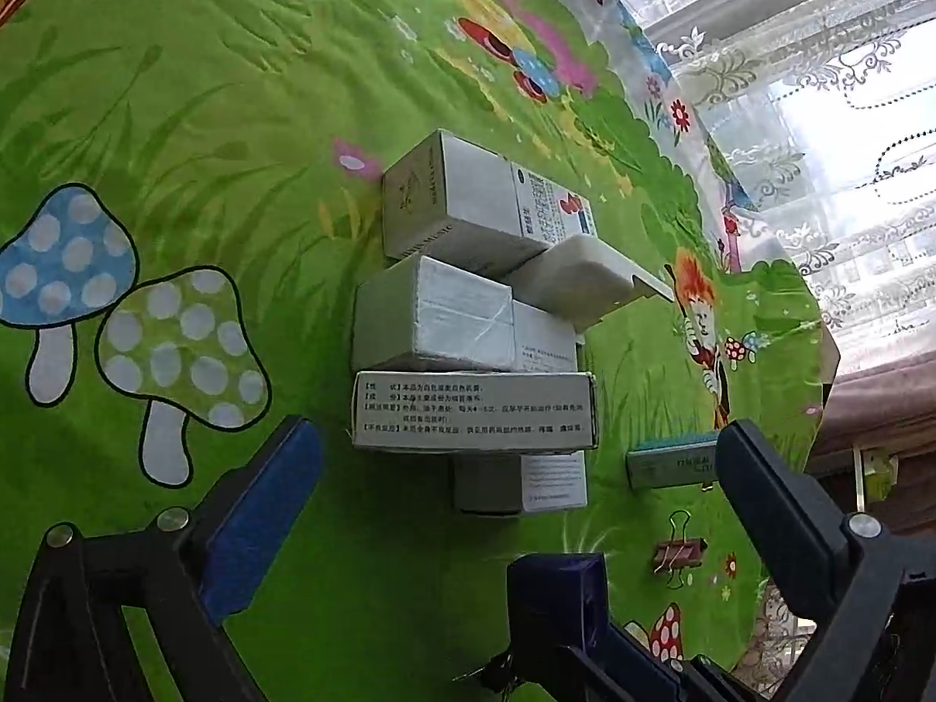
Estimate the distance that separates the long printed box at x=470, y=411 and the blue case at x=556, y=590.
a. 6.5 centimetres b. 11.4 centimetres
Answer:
a. 6.5 centimetres
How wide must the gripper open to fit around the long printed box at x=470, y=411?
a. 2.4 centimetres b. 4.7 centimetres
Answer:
a. 2.4 centimetres
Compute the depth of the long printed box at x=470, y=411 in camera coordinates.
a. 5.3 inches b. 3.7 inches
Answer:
a. 5.3 inches
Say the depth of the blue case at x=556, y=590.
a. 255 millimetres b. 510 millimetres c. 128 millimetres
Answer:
c. 128 millimetres
